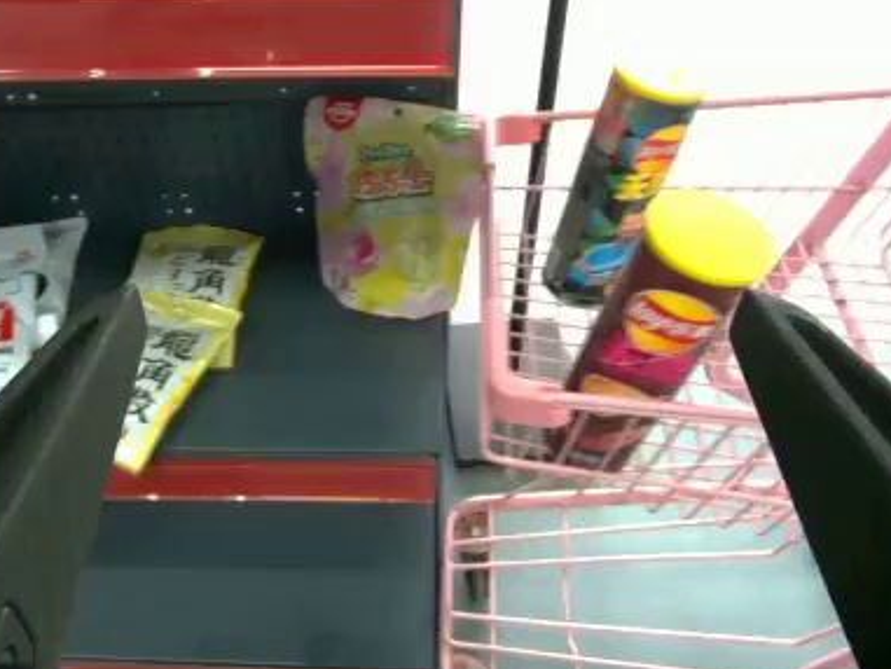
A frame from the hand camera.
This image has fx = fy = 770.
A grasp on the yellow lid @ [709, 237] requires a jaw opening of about 6.8cm.
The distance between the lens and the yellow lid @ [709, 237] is 40.1cm.
